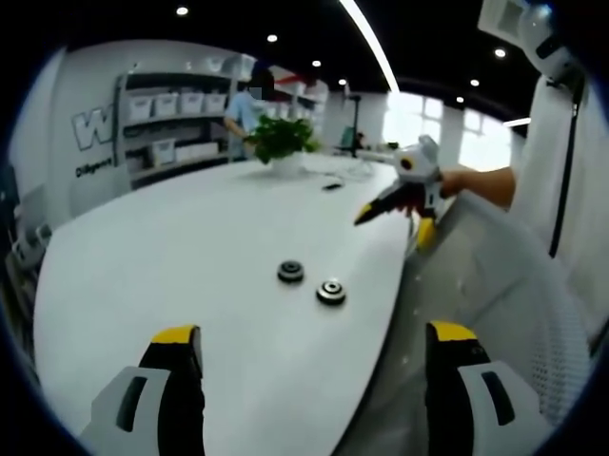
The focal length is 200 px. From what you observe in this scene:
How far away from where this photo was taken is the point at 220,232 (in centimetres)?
43.1

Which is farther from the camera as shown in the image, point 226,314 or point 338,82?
point 338,82

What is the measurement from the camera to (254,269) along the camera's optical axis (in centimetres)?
32.9

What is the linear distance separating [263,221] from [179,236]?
0.211 meters

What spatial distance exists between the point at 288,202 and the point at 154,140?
2.492m

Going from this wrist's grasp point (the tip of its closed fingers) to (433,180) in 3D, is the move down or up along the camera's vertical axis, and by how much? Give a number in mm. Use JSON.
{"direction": "up", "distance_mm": 147}

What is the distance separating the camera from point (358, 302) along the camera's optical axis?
27.8 centimetres

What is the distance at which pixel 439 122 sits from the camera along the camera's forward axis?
368.3 centimetres

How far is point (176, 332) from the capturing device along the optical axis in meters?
0.076

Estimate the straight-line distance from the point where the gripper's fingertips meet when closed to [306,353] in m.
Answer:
0.117

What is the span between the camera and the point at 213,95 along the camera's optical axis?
1750 millimetres

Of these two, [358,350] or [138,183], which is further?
[138,183]

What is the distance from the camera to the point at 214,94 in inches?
69.14

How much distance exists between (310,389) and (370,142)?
5.478m

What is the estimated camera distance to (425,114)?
12.434 ft

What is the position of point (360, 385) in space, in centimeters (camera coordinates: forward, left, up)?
(16.5, -5.4, -16.2)

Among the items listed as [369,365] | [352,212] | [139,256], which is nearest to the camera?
[369,365]

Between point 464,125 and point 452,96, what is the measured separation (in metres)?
0.820

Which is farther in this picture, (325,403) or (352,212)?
(352,212)

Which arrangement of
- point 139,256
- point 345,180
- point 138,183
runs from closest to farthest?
1. point 139,256
2. point 345,180
3. point 138,183

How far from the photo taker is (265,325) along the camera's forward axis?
232 millimetres

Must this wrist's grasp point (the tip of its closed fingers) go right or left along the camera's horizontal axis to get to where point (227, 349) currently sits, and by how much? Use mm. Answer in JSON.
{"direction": "left", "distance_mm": 98}

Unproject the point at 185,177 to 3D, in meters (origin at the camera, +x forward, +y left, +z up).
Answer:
(0.938, 0.690, 0.308)

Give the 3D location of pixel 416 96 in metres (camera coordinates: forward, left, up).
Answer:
(3.722, -2.698, 3.449)

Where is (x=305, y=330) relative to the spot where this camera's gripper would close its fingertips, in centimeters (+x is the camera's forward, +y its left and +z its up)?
(11.6, 0.8, -6.3)

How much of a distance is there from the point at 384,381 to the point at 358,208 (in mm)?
512

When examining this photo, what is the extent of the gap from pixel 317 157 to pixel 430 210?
156.9cm
